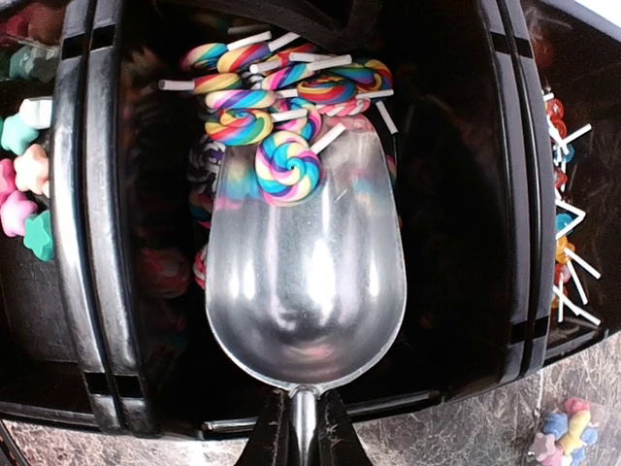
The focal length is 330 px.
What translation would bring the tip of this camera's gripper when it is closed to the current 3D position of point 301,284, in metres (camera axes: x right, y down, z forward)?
(0.000, -0.036, 0.010)

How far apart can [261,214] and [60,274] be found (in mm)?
65

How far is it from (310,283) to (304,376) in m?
0.030

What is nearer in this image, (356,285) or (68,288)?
(68,288)

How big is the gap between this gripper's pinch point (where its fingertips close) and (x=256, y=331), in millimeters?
27

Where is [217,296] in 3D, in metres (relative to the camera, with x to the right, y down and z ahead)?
(-0.024, 0.018, 0.093)

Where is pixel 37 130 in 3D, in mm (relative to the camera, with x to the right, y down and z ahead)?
(-128, -50, 121)

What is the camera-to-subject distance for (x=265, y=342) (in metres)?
0.092

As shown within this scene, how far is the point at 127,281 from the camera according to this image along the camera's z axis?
76 millimetres

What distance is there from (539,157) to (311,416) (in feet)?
0.313

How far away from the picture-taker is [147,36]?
0.281 feet

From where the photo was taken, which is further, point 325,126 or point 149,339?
point 325,126

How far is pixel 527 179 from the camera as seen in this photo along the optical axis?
8.0 centimetres

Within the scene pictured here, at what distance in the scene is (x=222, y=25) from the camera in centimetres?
11.0

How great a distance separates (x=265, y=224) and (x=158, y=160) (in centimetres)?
4.3

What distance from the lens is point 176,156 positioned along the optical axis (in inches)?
4.83

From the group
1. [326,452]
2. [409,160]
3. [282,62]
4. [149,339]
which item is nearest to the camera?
[326,452]

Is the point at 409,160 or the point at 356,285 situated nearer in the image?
the point at 356,285

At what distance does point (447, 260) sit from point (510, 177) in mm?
47

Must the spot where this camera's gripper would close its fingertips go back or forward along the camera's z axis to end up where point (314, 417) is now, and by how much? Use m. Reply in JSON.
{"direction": "back", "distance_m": 0.020}

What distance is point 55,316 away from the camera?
143 mm

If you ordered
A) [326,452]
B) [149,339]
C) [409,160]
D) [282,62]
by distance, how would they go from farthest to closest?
[409,160], [282,62], [149,339], [326,452]

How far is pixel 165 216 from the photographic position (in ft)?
0.357

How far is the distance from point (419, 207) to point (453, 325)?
0.052 meters

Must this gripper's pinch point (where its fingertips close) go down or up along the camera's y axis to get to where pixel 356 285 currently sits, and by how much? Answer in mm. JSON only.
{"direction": "up", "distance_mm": 36}

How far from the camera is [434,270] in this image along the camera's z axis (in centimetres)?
13.0

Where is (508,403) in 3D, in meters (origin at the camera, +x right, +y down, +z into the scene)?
(0.152, 0.124, 0.189)
